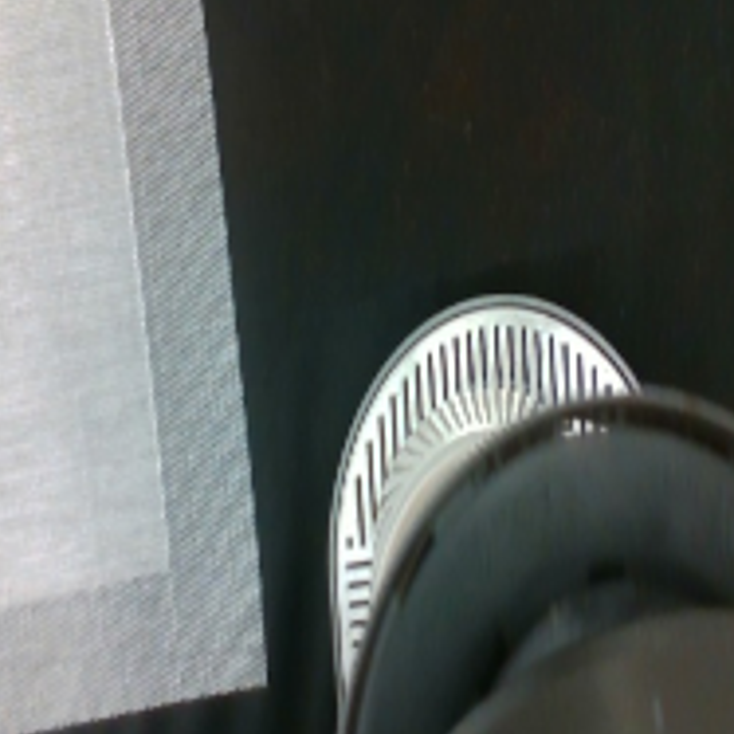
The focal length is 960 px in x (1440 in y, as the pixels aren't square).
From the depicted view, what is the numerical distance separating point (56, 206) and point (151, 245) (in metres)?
0.04

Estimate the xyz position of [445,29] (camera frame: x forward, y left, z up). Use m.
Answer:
(0.429, -0.035, 0.100)

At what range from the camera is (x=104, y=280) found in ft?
1.45

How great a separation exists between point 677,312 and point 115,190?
0.25 m

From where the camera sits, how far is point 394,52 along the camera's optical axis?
430 mm

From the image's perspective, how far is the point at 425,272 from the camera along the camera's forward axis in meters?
0.43

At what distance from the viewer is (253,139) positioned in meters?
0.44

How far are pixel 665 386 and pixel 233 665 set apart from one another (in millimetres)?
212

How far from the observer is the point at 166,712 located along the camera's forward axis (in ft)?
1.47

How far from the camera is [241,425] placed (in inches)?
17.36

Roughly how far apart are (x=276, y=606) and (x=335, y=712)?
1.65 inches

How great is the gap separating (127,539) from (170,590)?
25mm

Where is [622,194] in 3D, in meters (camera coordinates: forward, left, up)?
(0.427, -0.112, 0.051)

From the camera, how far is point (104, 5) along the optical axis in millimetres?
438

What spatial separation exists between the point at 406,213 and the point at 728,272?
141mm

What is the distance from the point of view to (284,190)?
43.6 cm

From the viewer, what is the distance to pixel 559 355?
407mm

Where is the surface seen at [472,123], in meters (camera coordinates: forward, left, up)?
(0.429, -0.047, 0.072)
